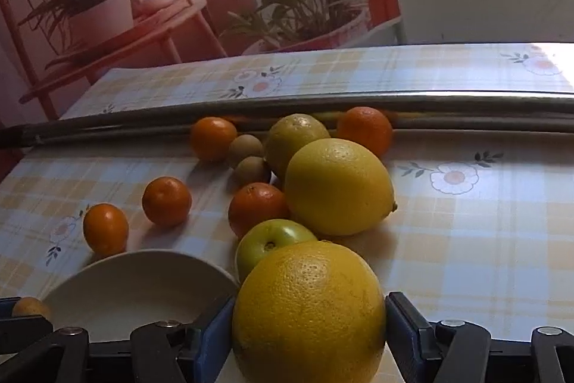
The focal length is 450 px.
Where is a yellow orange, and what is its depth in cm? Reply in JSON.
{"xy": [309, 328], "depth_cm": 11.3}
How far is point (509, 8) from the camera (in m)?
1.18
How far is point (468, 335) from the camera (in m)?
0.09
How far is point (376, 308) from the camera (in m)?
0.12
